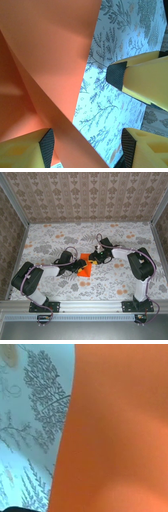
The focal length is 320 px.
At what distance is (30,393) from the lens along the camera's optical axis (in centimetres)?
20.9

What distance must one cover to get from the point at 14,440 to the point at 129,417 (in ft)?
0.511

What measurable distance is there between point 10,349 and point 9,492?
18.0cm

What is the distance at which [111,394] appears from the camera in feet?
0.448

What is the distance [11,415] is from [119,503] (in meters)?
0.132

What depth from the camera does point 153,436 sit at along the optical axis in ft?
0.402

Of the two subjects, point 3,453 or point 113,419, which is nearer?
point 113,419

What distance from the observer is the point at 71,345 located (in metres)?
0.151

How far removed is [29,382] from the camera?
0.670 ft

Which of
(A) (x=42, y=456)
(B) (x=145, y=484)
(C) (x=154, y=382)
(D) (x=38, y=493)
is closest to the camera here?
(C) (x=154, y=382)

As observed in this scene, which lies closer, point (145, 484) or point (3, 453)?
point (145, 484)

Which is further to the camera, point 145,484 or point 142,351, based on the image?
point 145,484

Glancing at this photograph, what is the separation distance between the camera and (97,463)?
15.6 cm

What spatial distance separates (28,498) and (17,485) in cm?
2.2

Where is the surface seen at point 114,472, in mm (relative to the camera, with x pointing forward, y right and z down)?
(149, 15, 22)

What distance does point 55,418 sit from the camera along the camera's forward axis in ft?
0.625

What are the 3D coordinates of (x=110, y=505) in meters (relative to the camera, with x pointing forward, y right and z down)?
(0.154, 0.013, 0.039)

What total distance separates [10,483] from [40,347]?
188mm

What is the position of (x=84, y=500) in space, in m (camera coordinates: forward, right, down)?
(0.161, 0.001, 0.037)

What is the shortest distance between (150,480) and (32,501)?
178 millimetres

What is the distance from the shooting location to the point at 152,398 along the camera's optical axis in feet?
0.382

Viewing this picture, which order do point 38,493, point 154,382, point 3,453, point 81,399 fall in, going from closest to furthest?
point 154,382 < point 81,399 < point 38,493 < point 3,453

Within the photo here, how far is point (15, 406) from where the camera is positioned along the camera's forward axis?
238 millimetres
